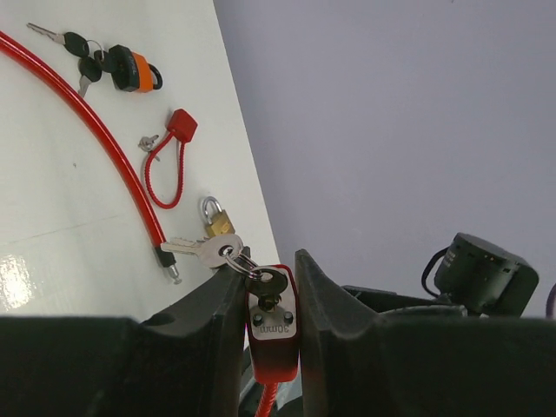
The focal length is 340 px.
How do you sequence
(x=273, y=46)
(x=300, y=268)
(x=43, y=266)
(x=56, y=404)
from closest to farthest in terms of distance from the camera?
1. (x=56, y=404)
2. (x=300, y=268)
3. (x=43, y=266)
4. (x=273, y=46)

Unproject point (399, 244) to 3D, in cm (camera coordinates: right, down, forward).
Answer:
(22.3, 5.9, 63.2)

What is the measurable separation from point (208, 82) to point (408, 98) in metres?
0.337

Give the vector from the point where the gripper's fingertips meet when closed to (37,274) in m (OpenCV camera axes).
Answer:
(-0.189, 0.030, 0.116)

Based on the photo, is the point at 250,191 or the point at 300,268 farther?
the point at 250,191

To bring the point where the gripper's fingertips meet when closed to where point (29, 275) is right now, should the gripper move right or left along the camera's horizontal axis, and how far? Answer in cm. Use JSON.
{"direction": "left", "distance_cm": 19.1}

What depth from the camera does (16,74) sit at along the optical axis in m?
0.278

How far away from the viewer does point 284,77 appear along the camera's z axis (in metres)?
0.645

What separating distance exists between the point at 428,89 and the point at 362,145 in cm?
14.1

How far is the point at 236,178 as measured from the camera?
1.869 feet

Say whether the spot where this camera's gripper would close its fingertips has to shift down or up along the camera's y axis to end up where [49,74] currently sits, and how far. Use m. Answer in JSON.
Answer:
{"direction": "up", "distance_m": 0.141}

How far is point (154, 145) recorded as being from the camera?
407 millimetres

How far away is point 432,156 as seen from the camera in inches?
22.88

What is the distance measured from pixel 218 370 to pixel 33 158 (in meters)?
0.295

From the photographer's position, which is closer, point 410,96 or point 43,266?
point 43,266

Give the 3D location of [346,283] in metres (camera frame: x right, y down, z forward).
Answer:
(0.134, 0.143, 0.687)

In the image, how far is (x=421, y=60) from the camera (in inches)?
21.92

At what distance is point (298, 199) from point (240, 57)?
0.304 meters

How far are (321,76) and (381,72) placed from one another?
0.107m

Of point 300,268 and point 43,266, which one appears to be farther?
point 43,266

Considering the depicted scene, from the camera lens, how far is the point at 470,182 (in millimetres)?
567

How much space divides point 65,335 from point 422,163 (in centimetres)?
62.6

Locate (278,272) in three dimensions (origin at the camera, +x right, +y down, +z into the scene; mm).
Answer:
(-1, 20, 114)

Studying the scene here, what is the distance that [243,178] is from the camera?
1.941ft

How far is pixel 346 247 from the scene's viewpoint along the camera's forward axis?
26.43 inches

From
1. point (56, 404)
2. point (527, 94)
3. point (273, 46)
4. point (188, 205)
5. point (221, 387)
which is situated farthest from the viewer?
point (273, 46)

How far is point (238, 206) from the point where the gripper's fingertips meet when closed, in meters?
0.416
